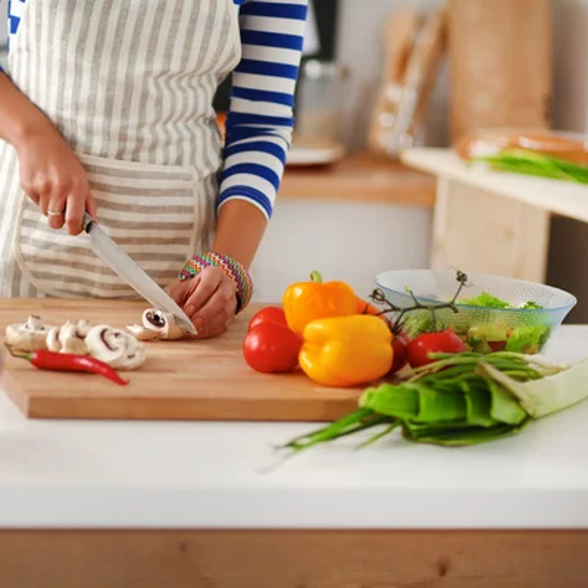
How wide does the red chili pepper located at (68, 363) measure? 2 cm
How wide does the leek located at (460, 402) measure? 9 cm
Depth estimate for the red chili pepper located at (68, 363), please. 203 cm
How long is the red chili pepper located at (68, 363) from one end to the other? 13 cm
How far is the red chili pepper located at (68, 363) located from the leek located at (460, 402)? 40 cm
